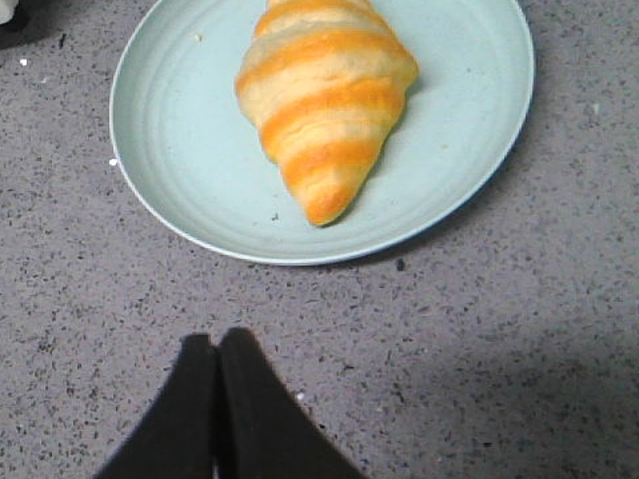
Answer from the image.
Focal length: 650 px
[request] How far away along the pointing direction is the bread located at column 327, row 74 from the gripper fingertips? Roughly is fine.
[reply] 0.19 m
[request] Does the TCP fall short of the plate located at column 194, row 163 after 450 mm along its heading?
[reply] Nope
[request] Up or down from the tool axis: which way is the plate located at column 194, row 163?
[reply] Down
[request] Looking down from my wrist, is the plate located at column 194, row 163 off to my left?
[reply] Yep
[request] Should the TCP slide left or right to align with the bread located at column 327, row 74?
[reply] Right
